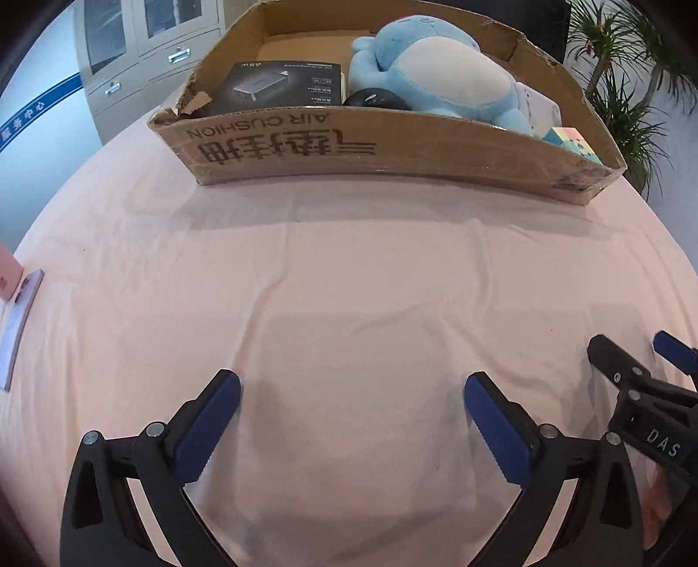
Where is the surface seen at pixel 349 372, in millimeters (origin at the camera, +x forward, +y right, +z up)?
(123, 1, -36)

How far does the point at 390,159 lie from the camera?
19.0 centimetres

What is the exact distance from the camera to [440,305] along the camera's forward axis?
141 millimetres

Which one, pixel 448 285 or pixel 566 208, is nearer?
pixel 448 285

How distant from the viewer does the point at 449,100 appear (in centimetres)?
16.7

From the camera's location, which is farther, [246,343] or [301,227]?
[301,227]

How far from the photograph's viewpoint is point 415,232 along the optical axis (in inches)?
6.82

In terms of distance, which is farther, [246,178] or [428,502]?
[246,178]

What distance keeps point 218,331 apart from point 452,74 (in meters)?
0.26

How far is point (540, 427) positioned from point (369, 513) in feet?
0.26

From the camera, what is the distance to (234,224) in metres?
0.18

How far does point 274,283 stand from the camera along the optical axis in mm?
154

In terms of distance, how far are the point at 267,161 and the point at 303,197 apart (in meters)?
0.05

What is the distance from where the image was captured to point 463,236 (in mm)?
171

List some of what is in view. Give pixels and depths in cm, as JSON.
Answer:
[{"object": "blue plush toy", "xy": [441, 83], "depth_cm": 16.1}, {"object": "black charger box", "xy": [279, 87], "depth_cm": 17.1}, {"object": "shallow cardboard box", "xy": [393, 148], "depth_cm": 17.8}]

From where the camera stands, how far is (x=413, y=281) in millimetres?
151

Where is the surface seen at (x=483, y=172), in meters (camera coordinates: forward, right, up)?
(0.192, 0.114, 0.104)
